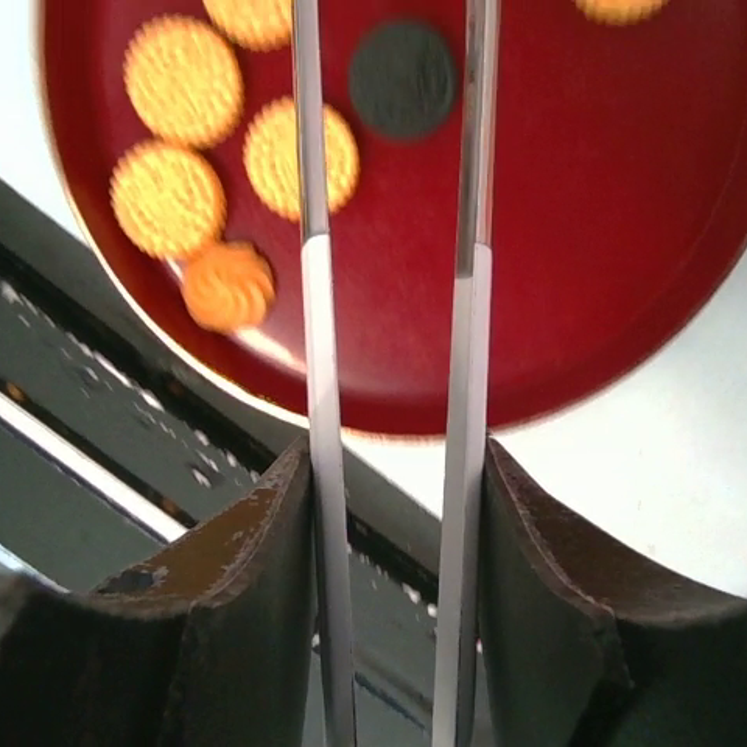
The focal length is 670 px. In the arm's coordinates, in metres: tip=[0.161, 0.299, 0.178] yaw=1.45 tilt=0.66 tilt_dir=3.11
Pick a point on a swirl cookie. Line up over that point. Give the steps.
Swirl cookie: pixel (227, 288)
Going straight down, the gripper lands at: (423, 328)
Error right in the picture: about -0.086 m
Error up in the picture: about 0.020 m
Picture right, in the arm's axes = (cos(yaw), sin(yaw)) = (cos(1.45), sin(1.45)) = (0.121, 0.993)
Picture up, in the arm's axes = (-sin(yaw), cos(yaw)) = (-0.993, 0.121)
Move = error right * picture right + error up * picture up = -0.086 * (0.121, 0.993) + 0.020 * (-0.993, 0.121) = (-0.030, -0.083) m
New position = tip + move = (0.161, 0.299) + (-0.030, -0.083) = (0.131, 0.216) m
Distance to move = sqrt((-0.030)^2 + (-0.083)^2) = 0.088 m
Lined up to begin with (within 0.02 m)? 0.088 >= 0.02, so no
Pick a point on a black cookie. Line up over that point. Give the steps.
Black cookie: pixel (402, 66)
Going straight down, the gripper lands at: (423, 328)
Error right in the picture: about -0.009 m
Error up in the picture: about 0.111 m
Picture right, in the arm's axes = (cos(yaw), sin(yaw)) = (cos(1.45), sin(1.45)) = (0.121, 0.993)
Picture up, in the arm's axes = (-sin(yaw), cos(yaw)) = (-0.993, 0.121)
Move = error right * picture right + error up * picture up = -0.009 * (0.121, 0.993) + 0.111 * (-0.993, 0.121) = (-0.111, 0.004) m
New position = tip + move = (0.161, 0.299) + (-0.111, 0.004) = (0.050, 0.303) m
Distance to move = sqrt((-0.111)^2 + 0.004^2) = 0.111 m
Lined up to begin with (within 0.02 m)? 0.111 >= 0.02, so no
